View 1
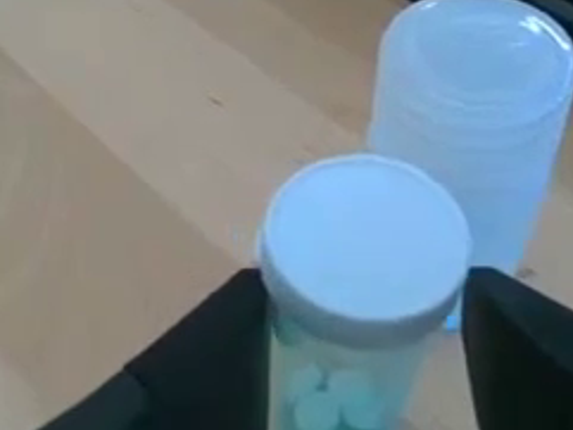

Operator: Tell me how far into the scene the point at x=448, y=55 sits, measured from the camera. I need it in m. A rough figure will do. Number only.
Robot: 0.12
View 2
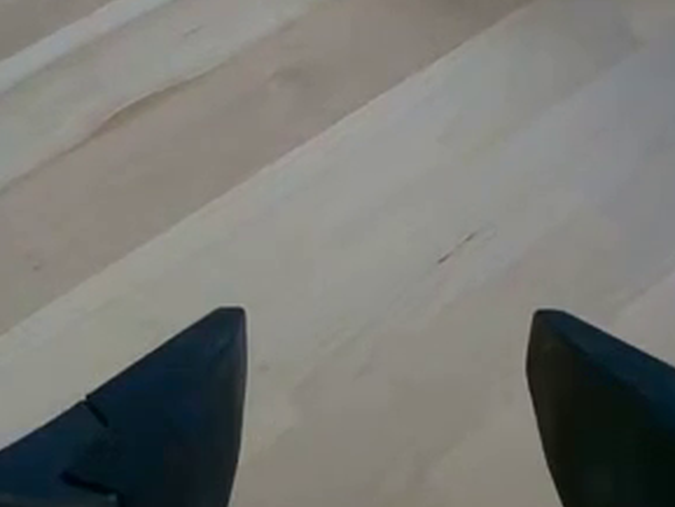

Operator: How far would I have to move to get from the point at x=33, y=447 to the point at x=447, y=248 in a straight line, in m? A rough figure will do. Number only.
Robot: 0.28
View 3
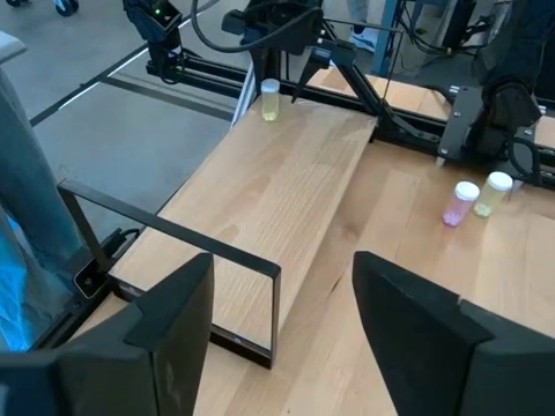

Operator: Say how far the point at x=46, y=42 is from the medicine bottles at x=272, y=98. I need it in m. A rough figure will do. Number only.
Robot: 3.09
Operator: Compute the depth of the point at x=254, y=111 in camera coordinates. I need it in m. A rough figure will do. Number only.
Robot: 0.61
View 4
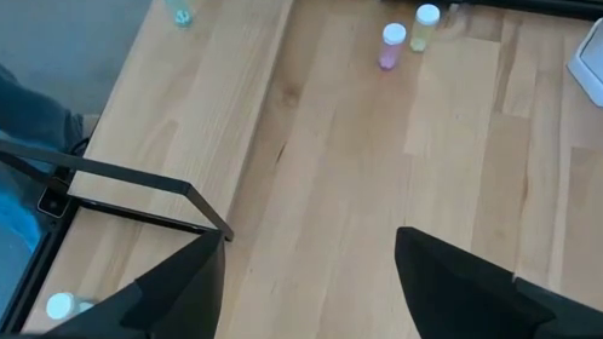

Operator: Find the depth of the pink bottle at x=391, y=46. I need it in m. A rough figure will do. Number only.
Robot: 0.49
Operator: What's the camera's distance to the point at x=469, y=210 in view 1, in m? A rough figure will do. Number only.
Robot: 0.13
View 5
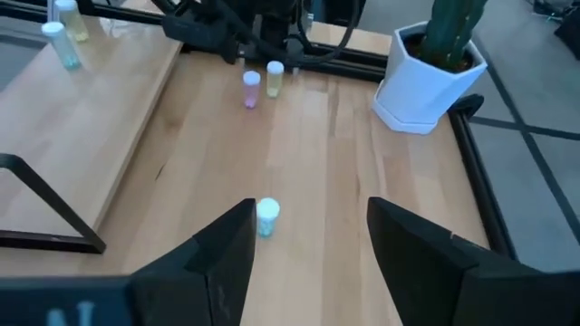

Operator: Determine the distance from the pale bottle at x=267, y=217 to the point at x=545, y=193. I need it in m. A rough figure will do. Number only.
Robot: 2.00
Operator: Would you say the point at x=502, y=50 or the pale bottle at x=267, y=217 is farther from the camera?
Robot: point at x=502, y=50
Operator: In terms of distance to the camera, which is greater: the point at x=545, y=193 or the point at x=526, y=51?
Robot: point at x=526, y=51
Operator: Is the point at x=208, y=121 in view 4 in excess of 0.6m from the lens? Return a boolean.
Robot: False
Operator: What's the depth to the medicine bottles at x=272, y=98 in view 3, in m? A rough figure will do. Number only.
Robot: 0.56
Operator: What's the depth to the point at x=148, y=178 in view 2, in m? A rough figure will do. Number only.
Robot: 0.31
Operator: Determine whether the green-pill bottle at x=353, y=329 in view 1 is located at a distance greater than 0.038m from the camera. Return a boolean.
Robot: True
